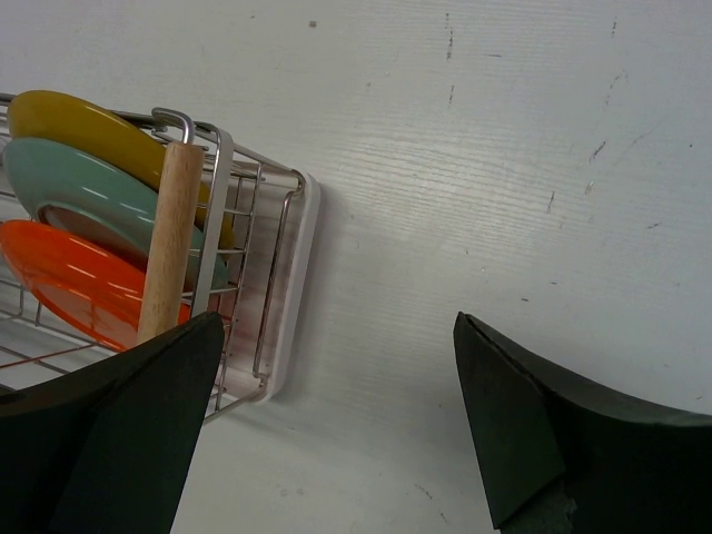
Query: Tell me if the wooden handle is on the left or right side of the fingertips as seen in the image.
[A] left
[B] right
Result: A
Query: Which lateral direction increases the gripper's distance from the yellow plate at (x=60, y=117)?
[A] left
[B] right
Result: B
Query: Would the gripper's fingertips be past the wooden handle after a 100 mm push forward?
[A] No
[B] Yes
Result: B
